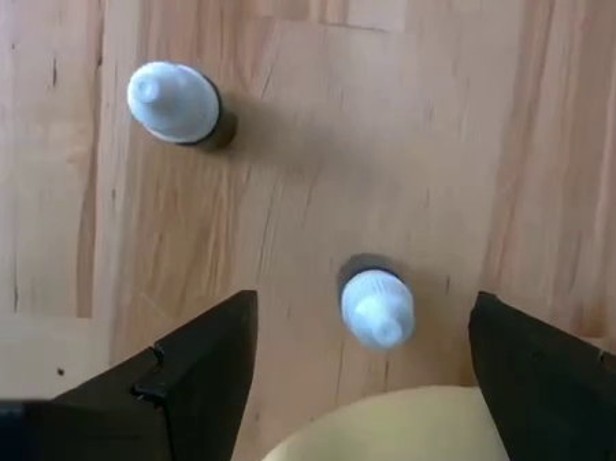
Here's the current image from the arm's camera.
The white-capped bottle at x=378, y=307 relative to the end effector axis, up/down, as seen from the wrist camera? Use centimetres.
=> 0.9 cm up
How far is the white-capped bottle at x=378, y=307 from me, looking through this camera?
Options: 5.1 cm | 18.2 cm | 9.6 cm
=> 9.6 cm
